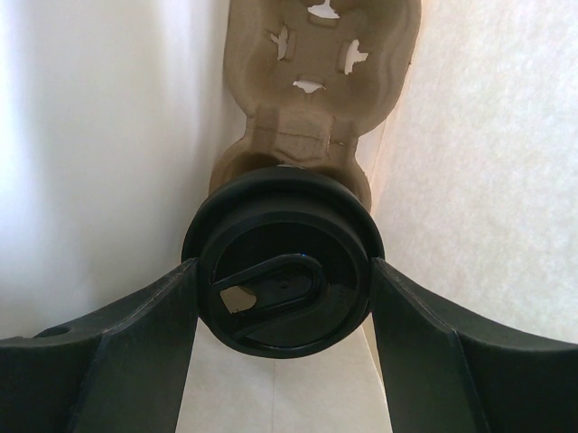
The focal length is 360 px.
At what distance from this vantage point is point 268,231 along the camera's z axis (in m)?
0.134

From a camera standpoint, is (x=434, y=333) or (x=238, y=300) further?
(x=238, y=300)

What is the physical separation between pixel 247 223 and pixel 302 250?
0.025 meters

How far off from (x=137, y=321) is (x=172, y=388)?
36 millimetres

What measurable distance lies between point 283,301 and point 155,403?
0.211 feet

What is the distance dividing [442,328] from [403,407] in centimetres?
4.0

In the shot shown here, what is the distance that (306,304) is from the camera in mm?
144

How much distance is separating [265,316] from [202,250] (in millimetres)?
38

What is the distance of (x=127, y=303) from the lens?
94 mm

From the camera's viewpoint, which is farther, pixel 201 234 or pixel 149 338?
pixel 201 234

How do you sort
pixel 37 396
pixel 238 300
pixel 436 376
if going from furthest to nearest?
pixel 238 300 > pixel 436 376 > pixel 37 396

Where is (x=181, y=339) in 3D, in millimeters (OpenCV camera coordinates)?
(-35, 39, 116)

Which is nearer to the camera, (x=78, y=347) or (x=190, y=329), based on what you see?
(x=78, y=347)

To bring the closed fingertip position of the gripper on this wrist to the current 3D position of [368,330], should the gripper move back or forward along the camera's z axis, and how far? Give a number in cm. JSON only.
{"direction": "forward", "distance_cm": 6.5}

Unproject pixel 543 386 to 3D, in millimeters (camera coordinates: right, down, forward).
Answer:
(36, 24, 50)

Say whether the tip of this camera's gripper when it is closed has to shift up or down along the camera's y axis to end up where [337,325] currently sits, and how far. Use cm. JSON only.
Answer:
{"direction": "down", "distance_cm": 2.5}

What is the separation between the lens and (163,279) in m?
0.116

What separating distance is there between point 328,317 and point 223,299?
44mm

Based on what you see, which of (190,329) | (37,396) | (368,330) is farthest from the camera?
(368,330)

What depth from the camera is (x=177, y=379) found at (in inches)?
4.44

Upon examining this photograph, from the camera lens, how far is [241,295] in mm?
149

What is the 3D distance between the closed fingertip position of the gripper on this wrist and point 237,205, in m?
0.033

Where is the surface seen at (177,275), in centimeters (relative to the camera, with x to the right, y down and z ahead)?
(-3.8, 1.9, 12.0)

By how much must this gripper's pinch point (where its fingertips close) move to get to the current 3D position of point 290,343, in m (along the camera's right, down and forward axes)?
(0.002, 0.034, 0.003)

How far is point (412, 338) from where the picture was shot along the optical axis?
0.095 m

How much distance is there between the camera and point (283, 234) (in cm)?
13.5

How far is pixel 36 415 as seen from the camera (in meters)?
0.055
